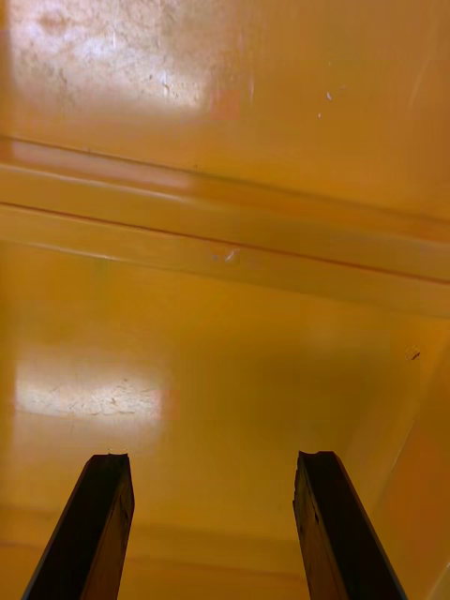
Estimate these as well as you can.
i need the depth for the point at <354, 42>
7.0 in
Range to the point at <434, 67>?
7.1 in
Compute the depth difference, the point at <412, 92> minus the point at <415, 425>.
-2.7 in
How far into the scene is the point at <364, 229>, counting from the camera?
5.7 in
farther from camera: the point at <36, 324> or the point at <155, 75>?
the point at <36, 324>
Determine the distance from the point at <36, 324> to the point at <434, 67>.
10.3 in
